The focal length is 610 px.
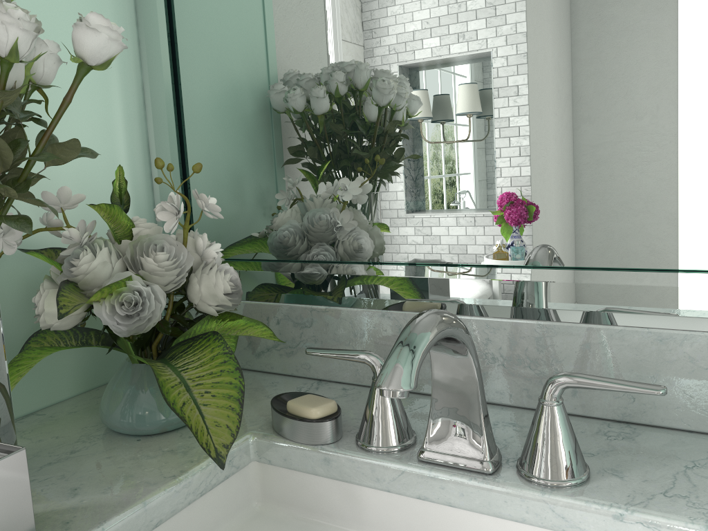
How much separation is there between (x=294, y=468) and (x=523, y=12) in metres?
0.70

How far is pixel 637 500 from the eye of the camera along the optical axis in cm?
64

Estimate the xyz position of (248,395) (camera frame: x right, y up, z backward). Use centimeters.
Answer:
(-18, -26, -103)

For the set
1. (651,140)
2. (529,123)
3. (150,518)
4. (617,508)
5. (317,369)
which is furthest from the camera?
(317,369)

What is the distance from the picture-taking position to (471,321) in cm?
92

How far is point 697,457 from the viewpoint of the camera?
28.7 inches

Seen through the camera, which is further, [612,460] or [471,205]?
[471,205]

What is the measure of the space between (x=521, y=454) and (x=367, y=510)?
215mm

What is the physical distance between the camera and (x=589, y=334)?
84cm

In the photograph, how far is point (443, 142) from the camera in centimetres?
92

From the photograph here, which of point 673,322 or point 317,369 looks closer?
point 673,322

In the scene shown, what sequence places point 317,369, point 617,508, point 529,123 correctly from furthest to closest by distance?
point 317,369, point 529,123, point 617,508

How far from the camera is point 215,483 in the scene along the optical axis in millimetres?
806

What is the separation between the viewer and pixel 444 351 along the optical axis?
2.40 feet

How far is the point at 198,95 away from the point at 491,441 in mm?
804

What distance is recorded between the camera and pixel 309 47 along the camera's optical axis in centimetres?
102

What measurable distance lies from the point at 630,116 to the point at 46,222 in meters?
0.84

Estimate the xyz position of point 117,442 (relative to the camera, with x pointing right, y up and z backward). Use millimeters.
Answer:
(-335, -288, -869)

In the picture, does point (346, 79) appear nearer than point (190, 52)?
Yes

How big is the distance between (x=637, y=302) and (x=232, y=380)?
0.54m

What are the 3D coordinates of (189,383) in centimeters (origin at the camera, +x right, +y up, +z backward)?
(-22, -19, -80)

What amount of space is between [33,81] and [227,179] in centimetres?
39

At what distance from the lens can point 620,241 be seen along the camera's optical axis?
82 centimetres
